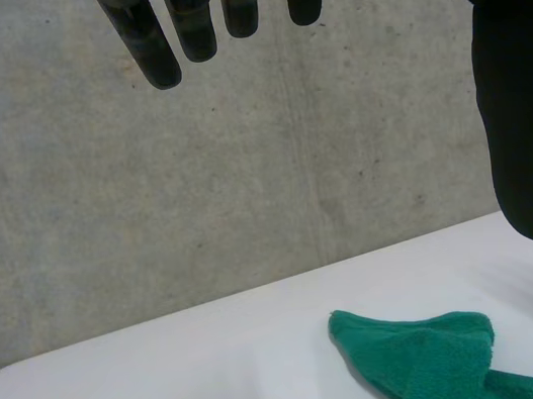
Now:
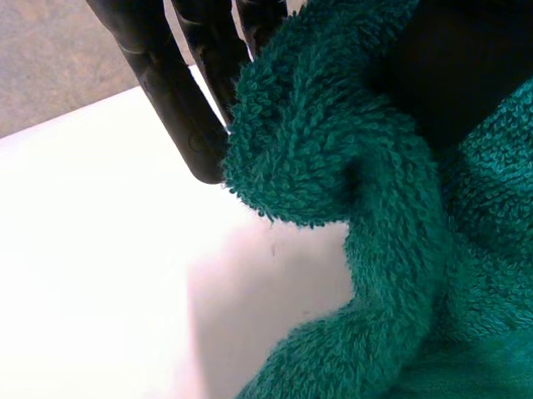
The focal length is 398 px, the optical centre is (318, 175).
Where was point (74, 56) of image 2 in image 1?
[151, 275]
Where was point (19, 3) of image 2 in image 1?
[121, 231]
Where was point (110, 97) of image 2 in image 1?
[173, 313]
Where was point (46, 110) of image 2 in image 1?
[111, 322]
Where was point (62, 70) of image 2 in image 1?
[137, 286]
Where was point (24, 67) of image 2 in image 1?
[107, 282]
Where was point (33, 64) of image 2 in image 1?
[115, 280]
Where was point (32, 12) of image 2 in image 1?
[129, 238]
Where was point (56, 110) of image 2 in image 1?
[120, 322]
